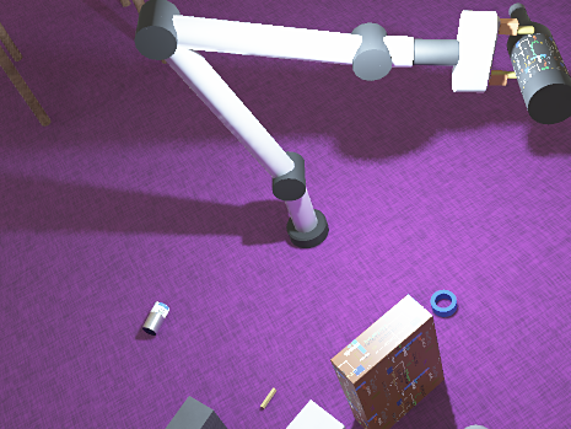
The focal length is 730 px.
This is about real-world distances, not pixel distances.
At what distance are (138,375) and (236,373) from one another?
20.5 cm

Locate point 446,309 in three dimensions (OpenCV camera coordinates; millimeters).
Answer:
(300, 176, 1361)

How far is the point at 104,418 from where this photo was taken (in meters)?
1.420

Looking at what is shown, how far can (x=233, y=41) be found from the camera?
116.7 centimetres

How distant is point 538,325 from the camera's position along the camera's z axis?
1316mm

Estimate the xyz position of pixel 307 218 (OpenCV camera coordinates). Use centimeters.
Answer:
(4.6, 0.8, 150.6)

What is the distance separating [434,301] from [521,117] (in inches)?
20.78

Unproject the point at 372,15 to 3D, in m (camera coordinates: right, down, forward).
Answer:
(0.241, -0.550, 2.005)

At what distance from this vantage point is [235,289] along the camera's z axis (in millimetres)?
1535

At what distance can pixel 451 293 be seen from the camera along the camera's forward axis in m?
1.379

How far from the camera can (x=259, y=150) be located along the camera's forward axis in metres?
1.348

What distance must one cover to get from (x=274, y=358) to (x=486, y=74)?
0.654 meters

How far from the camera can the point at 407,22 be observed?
76.68 inches

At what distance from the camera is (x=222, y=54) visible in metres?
2.059

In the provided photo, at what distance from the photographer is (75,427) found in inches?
56.09
